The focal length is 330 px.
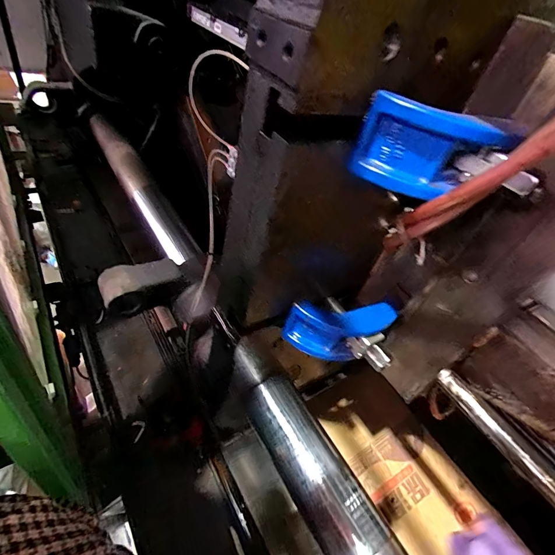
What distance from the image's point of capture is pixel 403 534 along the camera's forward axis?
994 mm

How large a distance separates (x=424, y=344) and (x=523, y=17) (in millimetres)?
407

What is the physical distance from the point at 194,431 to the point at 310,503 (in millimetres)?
339

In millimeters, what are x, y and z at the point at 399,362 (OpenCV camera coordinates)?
(208, 145, 563)

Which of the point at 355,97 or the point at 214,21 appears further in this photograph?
the point at 214,21

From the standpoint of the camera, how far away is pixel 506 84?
0.385 metres

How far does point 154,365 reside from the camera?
86.8 centimetres

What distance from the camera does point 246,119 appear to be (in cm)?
32.5

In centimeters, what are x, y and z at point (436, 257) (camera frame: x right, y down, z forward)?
(22.0, -2.7, 45.7)

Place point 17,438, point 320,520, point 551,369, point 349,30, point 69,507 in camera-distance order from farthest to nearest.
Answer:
1. point 320,520
2. point 551,369
3. point 69,507
4. point 17,438
5. point 349,30

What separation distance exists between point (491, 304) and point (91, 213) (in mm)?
1373

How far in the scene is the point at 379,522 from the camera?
516 millimetres

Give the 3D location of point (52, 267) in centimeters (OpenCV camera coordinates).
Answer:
(-139.9, -6.3, 205.0)

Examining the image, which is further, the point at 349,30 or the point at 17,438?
the point at 17,438

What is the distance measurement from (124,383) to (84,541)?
60.5 cm

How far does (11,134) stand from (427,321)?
2.065 m

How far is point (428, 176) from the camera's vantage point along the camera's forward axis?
31.3 centimetres

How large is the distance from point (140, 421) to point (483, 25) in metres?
0.896

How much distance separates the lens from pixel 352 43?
24.4cm

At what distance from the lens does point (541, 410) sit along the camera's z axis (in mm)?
480

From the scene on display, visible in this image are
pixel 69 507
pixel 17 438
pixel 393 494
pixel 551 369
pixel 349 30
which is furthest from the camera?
pixel 393 494

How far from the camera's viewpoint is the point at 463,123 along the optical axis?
280 millimetres
